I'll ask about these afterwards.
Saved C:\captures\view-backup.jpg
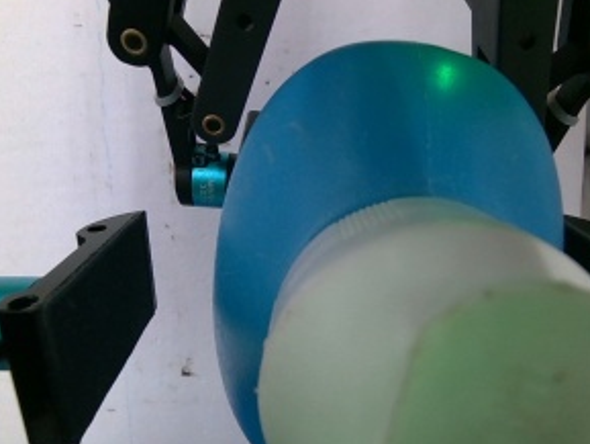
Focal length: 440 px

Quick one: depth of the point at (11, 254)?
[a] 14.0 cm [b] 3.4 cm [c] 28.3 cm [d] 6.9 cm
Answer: c
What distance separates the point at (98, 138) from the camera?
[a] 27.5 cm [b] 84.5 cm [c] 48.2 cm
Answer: a
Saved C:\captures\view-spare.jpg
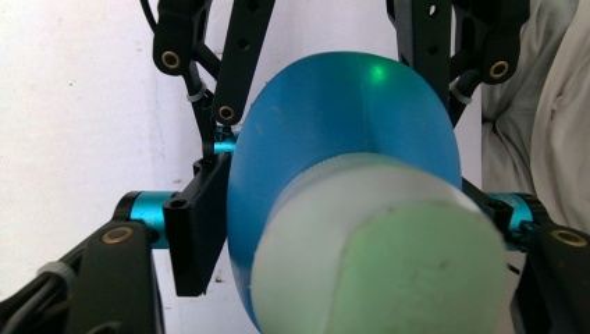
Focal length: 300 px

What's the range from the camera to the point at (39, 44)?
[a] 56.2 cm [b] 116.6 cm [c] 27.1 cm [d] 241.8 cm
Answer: c
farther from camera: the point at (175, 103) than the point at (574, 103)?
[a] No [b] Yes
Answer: a
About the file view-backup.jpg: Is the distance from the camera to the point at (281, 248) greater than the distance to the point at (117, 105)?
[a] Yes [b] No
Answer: b
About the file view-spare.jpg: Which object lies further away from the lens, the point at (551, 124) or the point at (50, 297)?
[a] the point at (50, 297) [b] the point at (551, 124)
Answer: b
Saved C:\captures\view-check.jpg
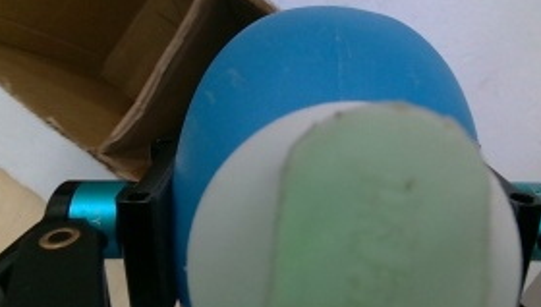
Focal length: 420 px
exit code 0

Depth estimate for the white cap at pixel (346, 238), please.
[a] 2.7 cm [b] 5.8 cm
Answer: b
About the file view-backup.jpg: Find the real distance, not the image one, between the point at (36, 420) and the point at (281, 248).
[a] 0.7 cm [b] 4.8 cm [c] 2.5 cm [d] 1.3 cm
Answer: b
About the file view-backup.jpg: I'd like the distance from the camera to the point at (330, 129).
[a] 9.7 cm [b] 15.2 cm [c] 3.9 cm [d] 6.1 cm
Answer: d
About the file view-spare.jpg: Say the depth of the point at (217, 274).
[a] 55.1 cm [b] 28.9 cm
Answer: b
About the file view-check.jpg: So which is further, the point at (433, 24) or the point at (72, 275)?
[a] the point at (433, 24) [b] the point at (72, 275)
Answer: a
